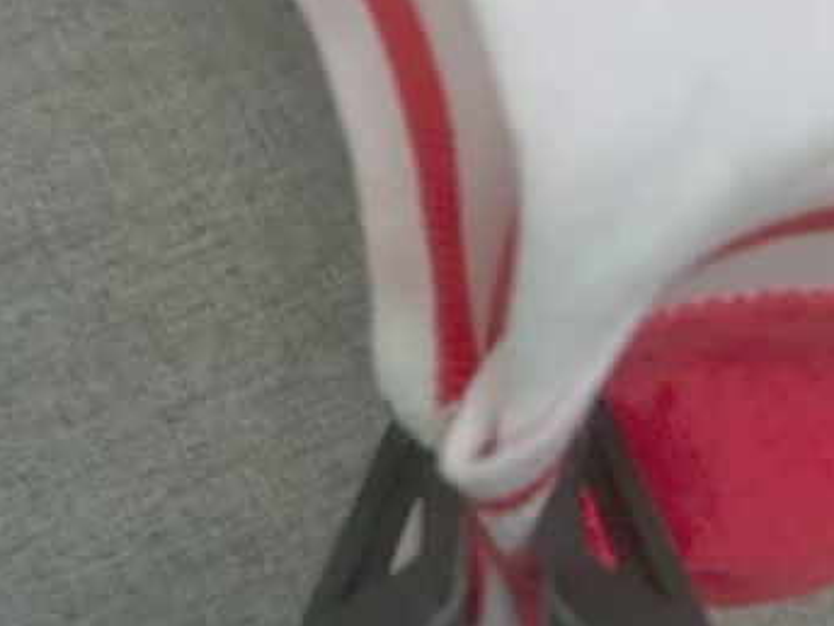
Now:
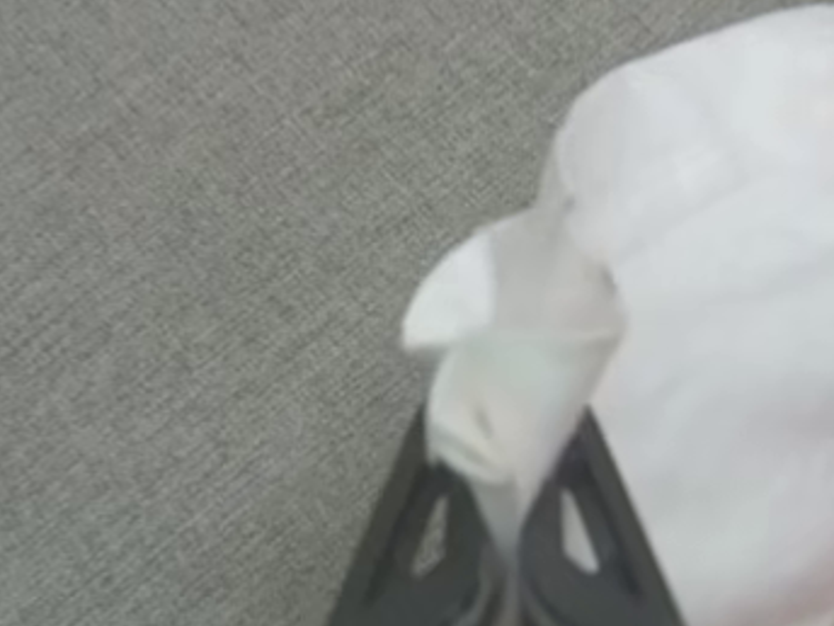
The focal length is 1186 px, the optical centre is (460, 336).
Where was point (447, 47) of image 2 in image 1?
out of view
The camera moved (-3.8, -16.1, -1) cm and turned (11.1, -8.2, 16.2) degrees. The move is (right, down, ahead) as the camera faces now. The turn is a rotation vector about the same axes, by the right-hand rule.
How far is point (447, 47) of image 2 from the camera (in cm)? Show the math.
Match in image 1: out of view, so can't triangulate
Depth ≈ 21.1 cm
